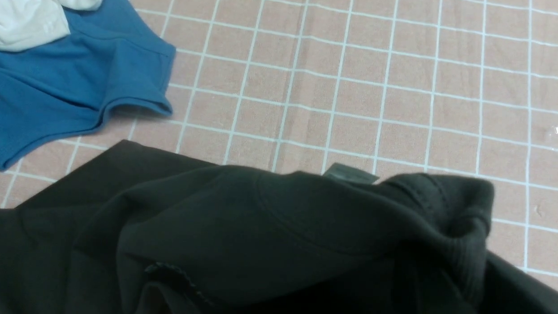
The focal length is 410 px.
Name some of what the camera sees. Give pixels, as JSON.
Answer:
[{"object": "ribbed neckline", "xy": [463, 219]}]

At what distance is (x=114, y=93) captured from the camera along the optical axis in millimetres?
391

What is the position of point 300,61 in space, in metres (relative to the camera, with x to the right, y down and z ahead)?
(0.023, -0.101, 0.434)

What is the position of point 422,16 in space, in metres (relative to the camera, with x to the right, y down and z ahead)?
(0.157, -0.153, 0.445)

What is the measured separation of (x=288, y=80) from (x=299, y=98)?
0.078 feet

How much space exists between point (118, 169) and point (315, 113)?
0.657 feet

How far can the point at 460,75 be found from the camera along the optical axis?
0.418 metres

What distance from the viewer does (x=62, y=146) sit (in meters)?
0.416

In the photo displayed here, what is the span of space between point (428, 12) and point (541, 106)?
15.2 cm

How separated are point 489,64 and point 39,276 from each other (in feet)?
1.558

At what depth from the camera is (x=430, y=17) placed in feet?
1.456

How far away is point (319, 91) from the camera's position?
16.58 inches

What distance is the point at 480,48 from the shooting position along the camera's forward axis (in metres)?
0.428

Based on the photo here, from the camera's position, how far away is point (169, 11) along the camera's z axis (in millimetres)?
465

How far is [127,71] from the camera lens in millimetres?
408
